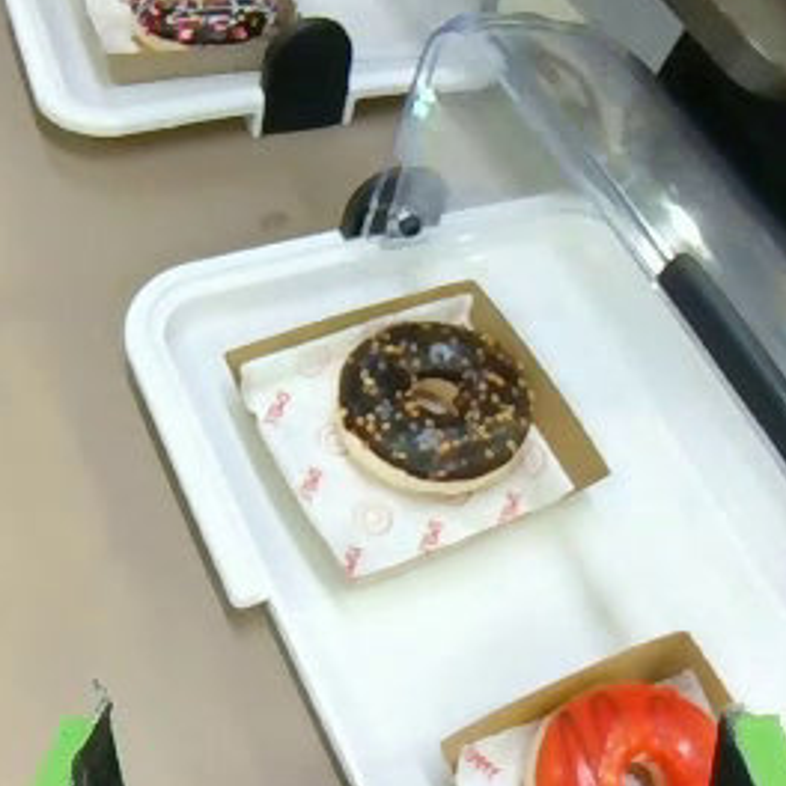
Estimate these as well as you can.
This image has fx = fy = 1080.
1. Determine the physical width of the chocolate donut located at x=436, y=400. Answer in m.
0.090 metres
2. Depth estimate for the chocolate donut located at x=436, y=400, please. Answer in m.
0.507 metres
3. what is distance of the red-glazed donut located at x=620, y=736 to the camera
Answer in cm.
42.3 centimetres
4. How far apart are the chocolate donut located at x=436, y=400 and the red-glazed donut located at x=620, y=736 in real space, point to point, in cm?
17.9 centimetres
